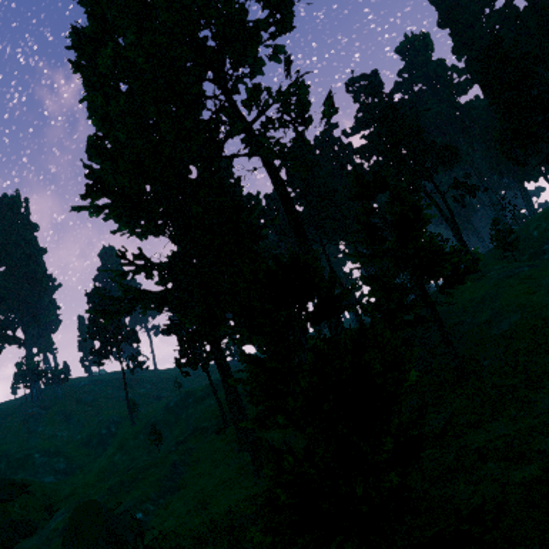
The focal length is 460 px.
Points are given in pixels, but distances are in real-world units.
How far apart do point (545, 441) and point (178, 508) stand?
97.0 feet

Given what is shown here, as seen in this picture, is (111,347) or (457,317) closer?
(457,317)

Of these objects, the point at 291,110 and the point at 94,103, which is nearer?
the point at 291,110

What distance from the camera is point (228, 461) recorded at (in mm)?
44992

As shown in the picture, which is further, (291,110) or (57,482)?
(57,482)

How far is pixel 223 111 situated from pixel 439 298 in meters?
31.9

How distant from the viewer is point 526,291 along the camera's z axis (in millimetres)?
40012

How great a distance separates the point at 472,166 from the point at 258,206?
46.0 metres

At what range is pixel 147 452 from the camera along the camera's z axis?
64082 millimetres

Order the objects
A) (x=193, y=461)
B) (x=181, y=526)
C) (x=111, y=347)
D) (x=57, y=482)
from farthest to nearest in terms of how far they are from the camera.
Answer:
(x=111, y=347) → (x=57, y=482) → (x=193, y=461) → (x=181, y=526)

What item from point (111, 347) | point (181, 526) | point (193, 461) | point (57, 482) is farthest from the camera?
point (111, 347)

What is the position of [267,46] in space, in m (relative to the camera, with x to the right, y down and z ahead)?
(-0.97, -23.33, 47.47)

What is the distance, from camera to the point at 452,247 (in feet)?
109

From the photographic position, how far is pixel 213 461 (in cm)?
4658

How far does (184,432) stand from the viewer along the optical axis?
63369 mm

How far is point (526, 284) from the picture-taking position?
4129 centimetres

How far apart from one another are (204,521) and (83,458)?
142ft

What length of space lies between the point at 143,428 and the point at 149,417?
4176mm

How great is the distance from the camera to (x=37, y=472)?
6461 centimetres

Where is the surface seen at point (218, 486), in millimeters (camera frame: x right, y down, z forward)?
(-4965, 18468, 38909)

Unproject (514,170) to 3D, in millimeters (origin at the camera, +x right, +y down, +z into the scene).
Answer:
(39487, -17345, 81270)

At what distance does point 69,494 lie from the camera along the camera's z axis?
5924 centimetres

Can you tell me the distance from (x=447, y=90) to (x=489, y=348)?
200 ft
